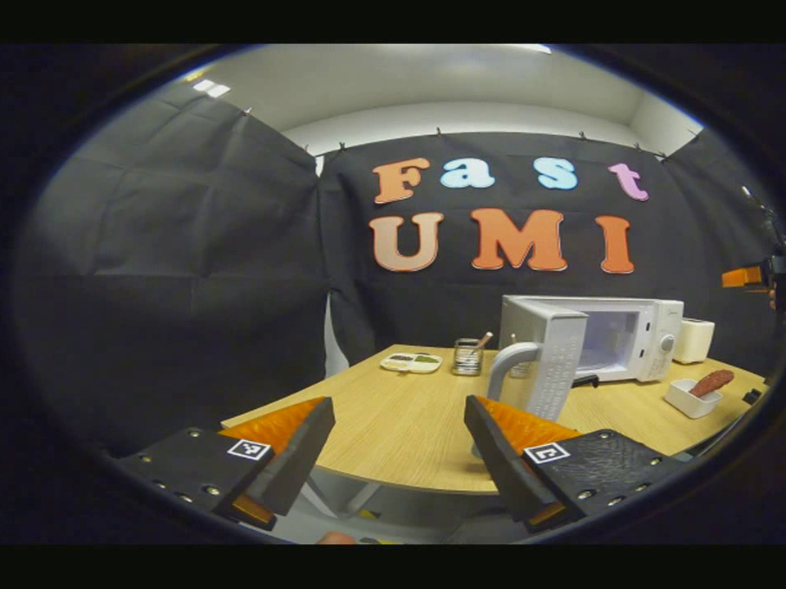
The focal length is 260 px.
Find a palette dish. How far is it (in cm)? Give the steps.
Location: (411, 361)
Endpoints: (382, 360), (440, 364)
Apparent size = √((440 - 382)² + (364 - 360)²) = 58 px
Physical size ≈ 16.9 cm
Depth = focal length × physical size / apparent size = 260 × 16.9 / 58 = 75.8 cm
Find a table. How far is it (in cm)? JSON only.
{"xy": [378, 417], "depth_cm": 41.7}
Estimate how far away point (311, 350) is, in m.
1.099
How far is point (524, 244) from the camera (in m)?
0.903
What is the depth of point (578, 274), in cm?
82.6
